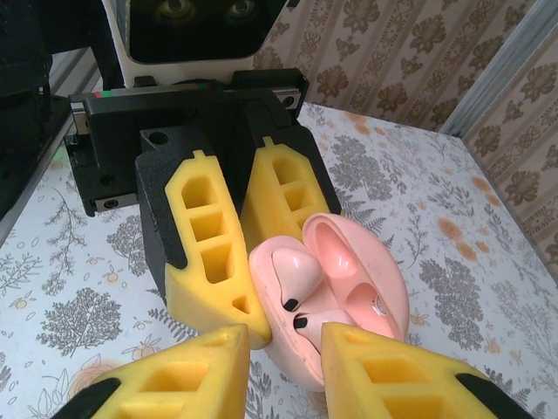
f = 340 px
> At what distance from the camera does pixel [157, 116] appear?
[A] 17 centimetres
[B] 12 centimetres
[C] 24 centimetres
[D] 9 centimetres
[B]
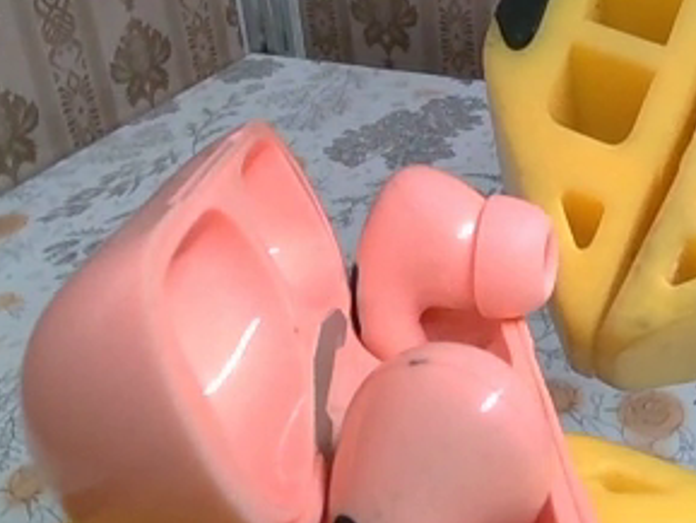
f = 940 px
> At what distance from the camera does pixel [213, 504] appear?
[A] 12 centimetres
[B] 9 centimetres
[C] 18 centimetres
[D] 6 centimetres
[D]
